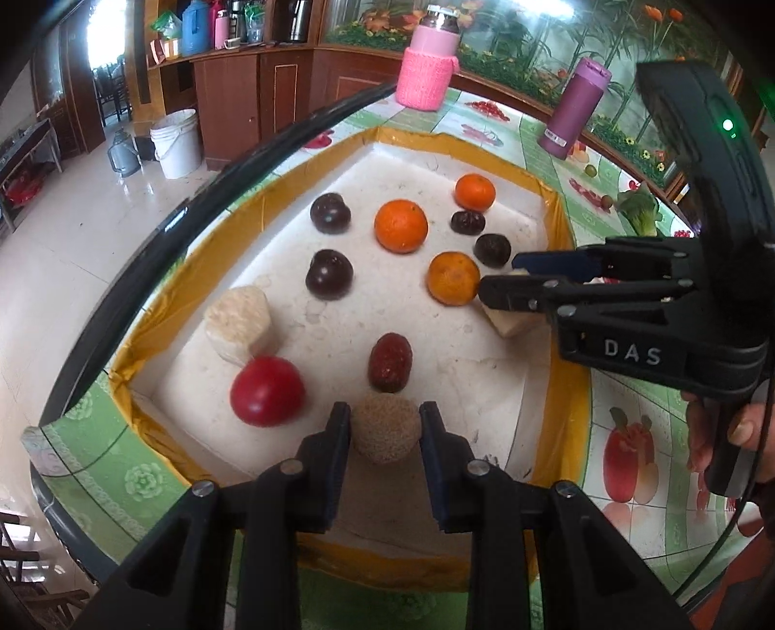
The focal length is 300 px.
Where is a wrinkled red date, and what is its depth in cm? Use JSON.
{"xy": [390, 361], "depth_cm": 13.4}
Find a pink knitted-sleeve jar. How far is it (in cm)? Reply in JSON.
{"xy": [427, 83], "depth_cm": 31.3}
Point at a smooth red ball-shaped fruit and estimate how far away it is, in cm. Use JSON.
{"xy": [266, 398], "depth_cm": 10.6}
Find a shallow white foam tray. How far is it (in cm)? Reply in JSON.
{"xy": [436, 159], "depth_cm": 23.9}
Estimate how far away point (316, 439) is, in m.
0.090
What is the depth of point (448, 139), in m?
0.220
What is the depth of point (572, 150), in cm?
42.8
